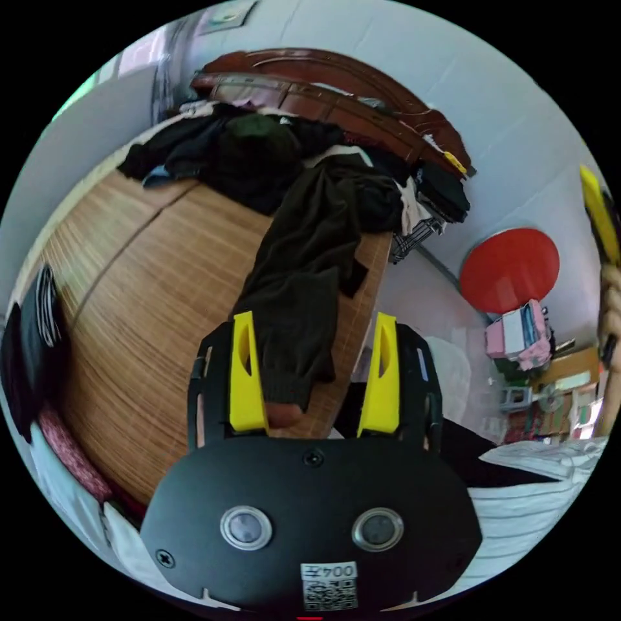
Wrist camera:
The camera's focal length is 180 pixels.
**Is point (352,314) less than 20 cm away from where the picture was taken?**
no

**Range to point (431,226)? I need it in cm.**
109.4 cm or so.

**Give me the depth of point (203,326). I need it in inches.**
Somewhere near 16.1 in.

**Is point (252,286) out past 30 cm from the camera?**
yes

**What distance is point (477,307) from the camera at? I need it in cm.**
Close to 210.8 cm.

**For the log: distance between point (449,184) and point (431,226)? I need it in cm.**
Roughly 35.3 cm.

